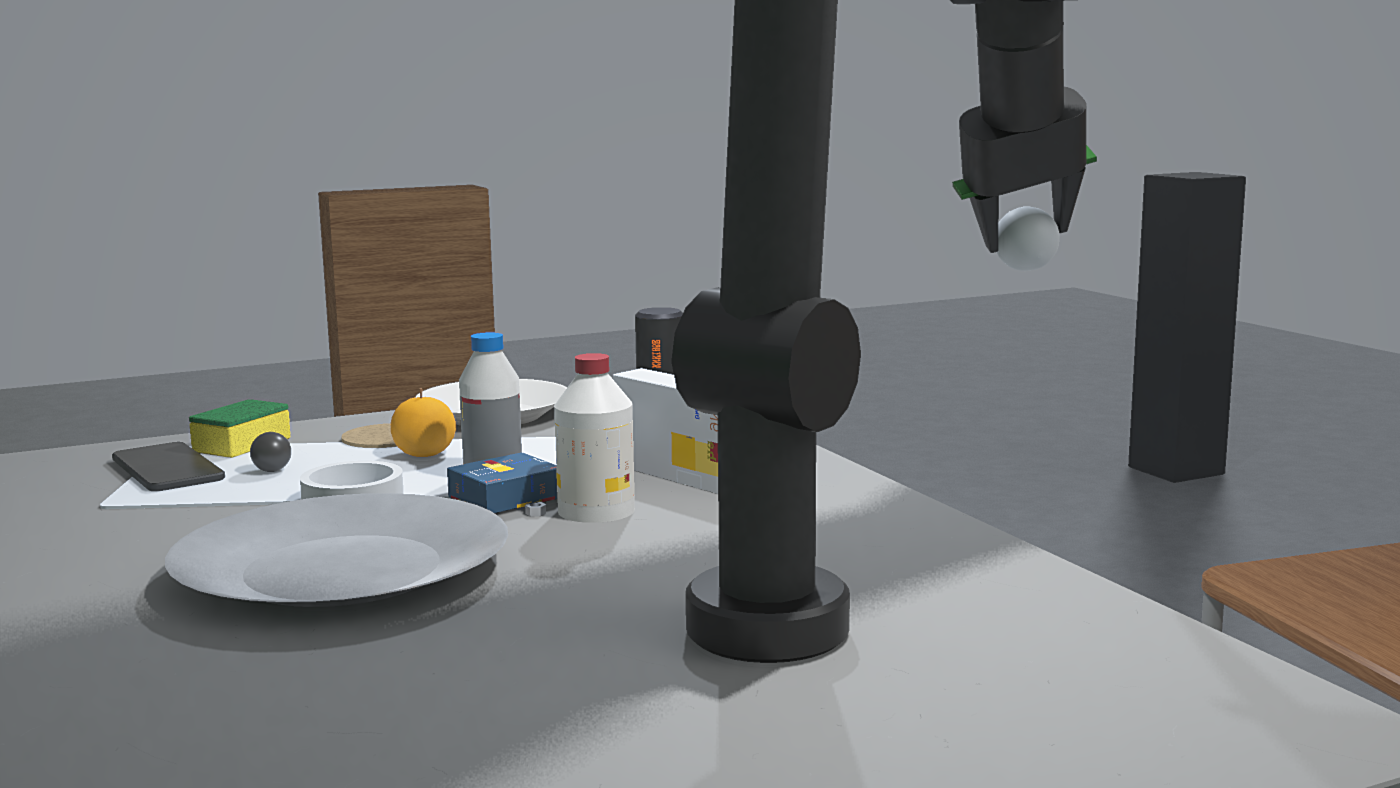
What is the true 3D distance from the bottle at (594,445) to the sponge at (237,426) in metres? 0.45 meters
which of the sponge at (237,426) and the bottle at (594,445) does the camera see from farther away the sponge
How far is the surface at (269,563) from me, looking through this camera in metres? 1.17 meters
